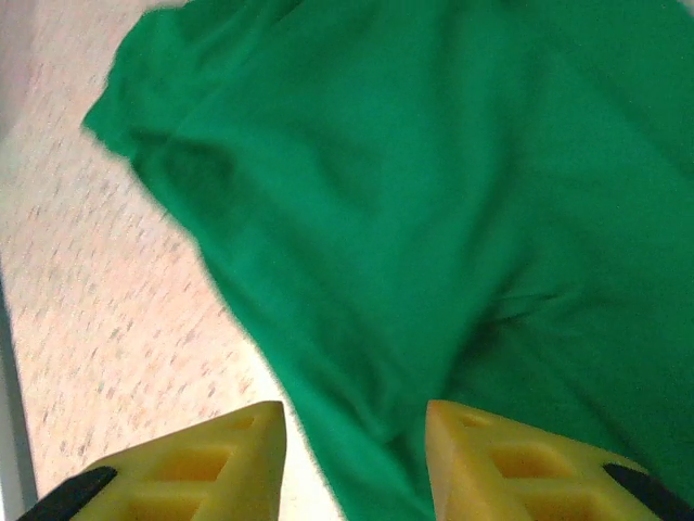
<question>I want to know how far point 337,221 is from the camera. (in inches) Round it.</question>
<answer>7 inches</answer>
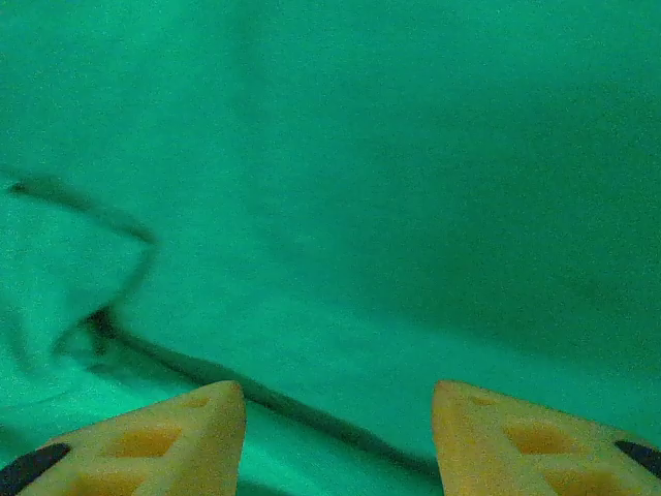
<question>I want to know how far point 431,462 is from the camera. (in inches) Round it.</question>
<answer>6 inches</answer>
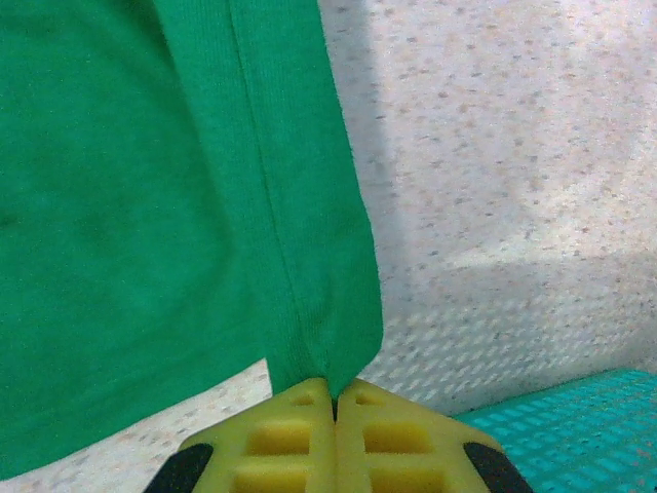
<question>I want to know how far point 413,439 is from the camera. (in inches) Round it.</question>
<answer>3 inches</answer>
